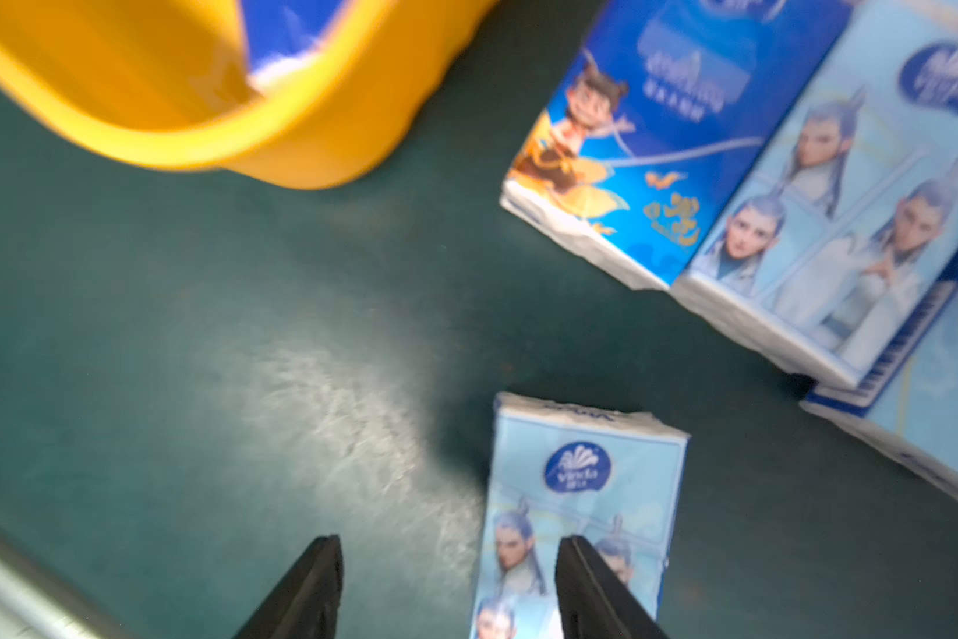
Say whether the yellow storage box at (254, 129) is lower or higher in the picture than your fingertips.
Higher

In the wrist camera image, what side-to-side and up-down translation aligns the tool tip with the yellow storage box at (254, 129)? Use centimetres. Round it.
Left by 4 cm / up by 9 cm

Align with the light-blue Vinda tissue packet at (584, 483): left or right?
Right

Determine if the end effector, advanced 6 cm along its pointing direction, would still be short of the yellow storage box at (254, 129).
No

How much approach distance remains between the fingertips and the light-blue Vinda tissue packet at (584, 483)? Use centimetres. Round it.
About 2 cm

